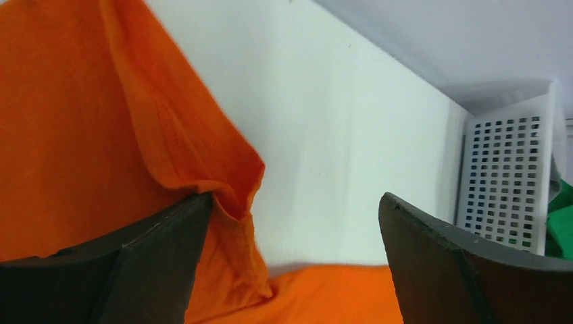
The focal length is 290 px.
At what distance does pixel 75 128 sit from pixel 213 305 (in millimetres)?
111

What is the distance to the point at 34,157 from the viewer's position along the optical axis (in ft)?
0.353

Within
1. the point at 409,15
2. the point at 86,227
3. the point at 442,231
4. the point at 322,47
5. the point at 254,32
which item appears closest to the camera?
the point at 442,231

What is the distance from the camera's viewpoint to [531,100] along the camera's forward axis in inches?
14.56

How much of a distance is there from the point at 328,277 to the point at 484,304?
0.173m

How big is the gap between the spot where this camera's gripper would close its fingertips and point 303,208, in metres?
0.061

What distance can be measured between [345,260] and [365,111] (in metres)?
0.130

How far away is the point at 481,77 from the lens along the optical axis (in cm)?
37.0

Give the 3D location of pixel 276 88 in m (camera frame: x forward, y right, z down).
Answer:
(0.188, -0.010, -0.047)

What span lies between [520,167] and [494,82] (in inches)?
4.52

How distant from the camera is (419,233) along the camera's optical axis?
10.0cm

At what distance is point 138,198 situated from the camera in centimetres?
13.1

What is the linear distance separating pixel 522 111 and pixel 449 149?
10.1cm

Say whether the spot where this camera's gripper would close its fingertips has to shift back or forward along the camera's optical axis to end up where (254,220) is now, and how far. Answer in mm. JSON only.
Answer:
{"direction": "forward", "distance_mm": 29}

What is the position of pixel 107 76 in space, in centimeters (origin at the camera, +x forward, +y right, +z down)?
(12.2, -7.8, -3.6)

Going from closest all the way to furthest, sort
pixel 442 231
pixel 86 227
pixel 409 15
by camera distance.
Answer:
pixel 442 231, pixel 86 227, pixel 409 15

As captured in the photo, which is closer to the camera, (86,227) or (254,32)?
(86,227)

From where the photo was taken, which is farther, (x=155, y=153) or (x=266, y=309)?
(x=266, y=309)

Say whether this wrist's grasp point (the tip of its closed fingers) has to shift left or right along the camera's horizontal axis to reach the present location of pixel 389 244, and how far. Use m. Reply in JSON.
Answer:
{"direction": "right", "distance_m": 0.044}

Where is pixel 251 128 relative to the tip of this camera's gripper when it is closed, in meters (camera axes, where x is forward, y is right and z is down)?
(0.026, -0.024, -0.039)

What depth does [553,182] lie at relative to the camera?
34.9cm

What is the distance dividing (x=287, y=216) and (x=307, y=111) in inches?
2.94

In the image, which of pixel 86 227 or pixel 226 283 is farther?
pixel 226 283

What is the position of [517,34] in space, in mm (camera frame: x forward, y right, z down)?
(273, 214, -121)

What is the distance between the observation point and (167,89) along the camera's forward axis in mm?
136

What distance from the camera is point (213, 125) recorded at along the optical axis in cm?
15.1

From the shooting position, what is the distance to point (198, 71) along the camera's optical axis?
15.2 cm
